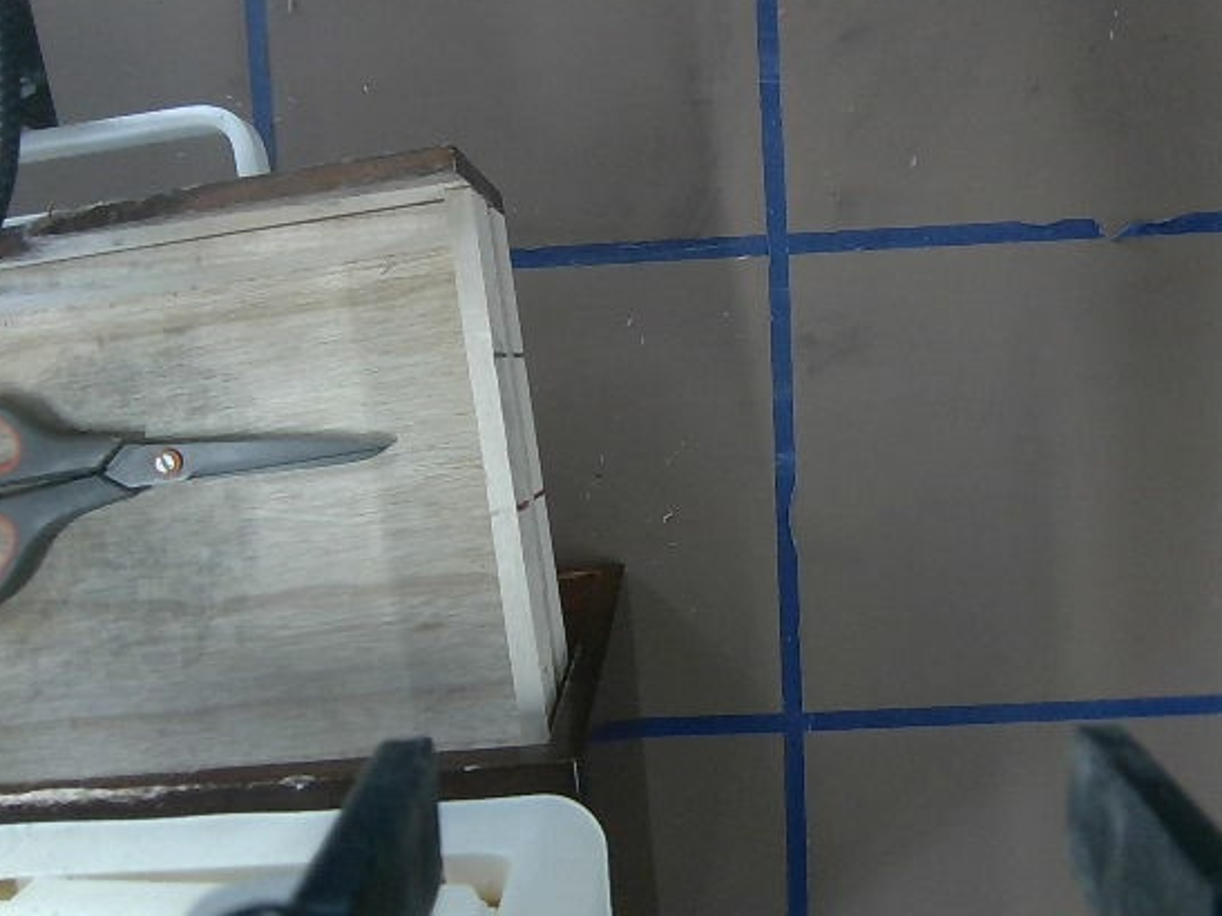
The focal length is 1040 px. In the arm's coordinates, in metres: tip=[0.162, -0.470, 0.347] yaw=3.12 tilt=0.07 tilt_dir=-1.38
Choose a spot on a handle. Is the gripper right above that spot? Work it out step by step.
Handle: pixel (1, 537)
Where the gripper would land: (710, 477)
Error right in the image ≈ -0.268 m
Error up in the image ≈ -0.001 m
Image right, in the arm's axes = (cos(yaw), sin(yaw)) = (cos(3.12), sin(3.12)) = (-1.000, 0.022)
Image up, in the arm's axes = (-sin(yaw), cos(yaw)) = (-0.022, -1.000)
Move = error right × image right + error up × image up = -0.268 × (-1.000, 0.022) + (-0.001) × (-0.022, -1.000) = (0.268, -0.005) m
New position = tip + move = (0.162, -0.470) + (0.268, -0.005) = (0.430, -0.475) m
Distance to move = √(0.268² + (-0.005)²) = 0.268 m
Lined up (within 0.02 m)? 0.268 ≥ 0.02, so no
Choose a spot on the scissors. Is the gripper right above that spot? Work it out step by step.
Scissors: pixel (25, 479)
Where the gripper would land: (710, 477)
Error right in the image ≈ -0.254 m
Error up in the image ≈ 0.022 m
Image right, in the arm's axes = (cos(yaw), sin(yaw)) = (cos(3.12), sin(3.12)) = (-1.000, 0.022)
Image up, in the arm's axes = (-sin(yaw), cos(yaw)) = (-0.022, -1.000)
Move = error right × image right + error up × image up = -0.254 × (-1.000, 0.022) + 0.022 × (-0.022, -1.000) = (0.254, -0.028) m
New position = tip + move = (0.162, -0.470) + (0.254, -0.028) = (0.416, -0.498) m
Distance to move = √(0.254² + (-0.028)²) = 0.256 m
Lined up (within 0.02 m)? 0.256 ≥ 0.02, so no
